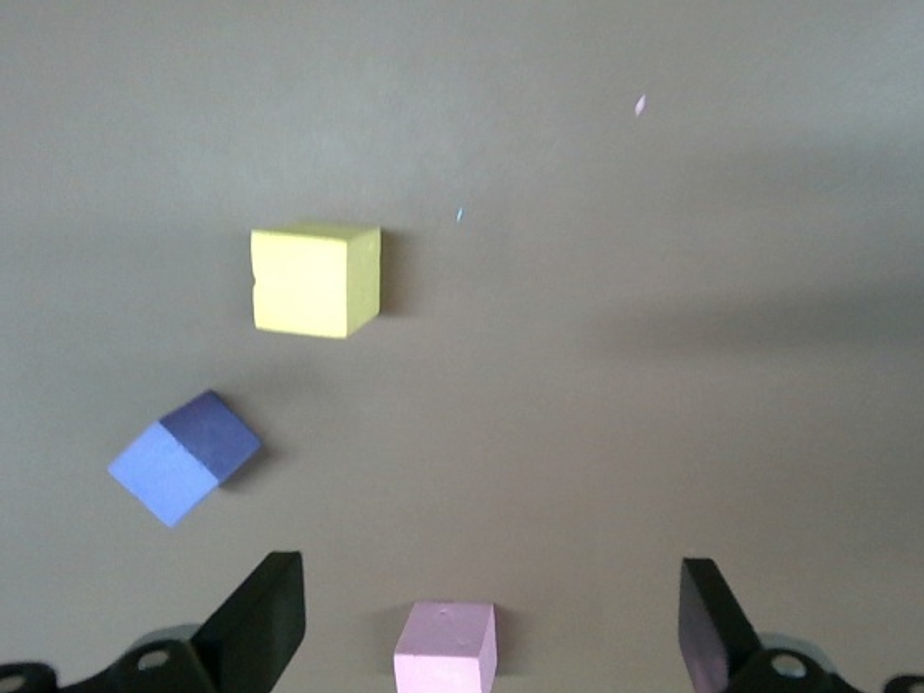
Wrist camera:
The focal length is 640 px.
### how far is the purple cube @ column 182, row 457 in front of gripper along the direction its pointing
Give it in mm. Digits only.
264

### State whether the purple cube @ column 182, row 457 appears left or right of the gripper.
left

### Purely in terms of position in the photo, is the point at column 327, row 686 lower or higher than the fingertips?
lower

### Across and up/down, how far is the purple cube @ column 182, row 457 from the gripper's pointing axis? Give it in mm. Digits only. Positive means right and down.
-228, 35

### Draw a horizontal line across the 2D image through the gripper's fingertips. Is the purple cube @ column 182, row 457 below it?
no

